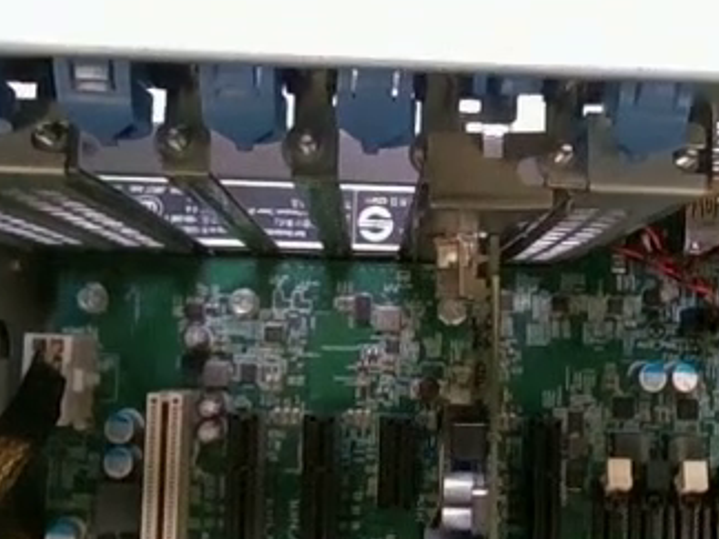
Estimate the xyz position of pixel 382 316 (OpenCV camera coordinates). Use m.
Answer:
(0.007, 0.013, 0.247)

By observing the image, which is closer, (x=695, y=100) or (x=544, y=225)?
(x=695, y=100)

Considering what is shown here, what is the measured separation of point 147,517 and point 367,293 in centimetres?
8.4

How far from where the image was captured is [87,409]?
0.242 m

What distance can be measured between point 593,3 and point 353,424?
0.545 ft

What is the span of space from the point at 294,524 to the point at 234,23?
0.566 ft

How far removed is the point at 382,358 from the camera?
0.247 meters

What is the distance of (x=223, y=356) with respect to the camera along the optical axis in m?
0.248

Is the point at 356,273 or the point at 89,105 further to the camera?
the point at 356,273

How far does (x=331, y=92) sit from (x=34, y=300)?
148 mm

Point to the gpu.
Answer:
[467, 493]

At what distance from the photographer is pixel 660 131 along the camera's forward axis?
12.9cm

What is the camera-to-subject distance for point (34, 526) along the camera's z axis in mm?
239

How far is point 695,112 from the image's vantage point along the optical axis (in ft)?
0.460

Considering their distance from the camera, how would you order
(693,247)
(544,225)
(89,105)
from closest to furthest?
(89,105) < (544,225) < (693,247)

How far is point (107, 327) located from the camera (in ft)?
0.818

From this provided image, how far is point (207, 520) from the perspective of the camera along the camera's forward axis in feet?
0.791

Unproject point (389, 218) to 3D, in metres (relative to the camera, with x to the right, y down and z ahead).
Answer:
(0.007, -0.011, 0.187)
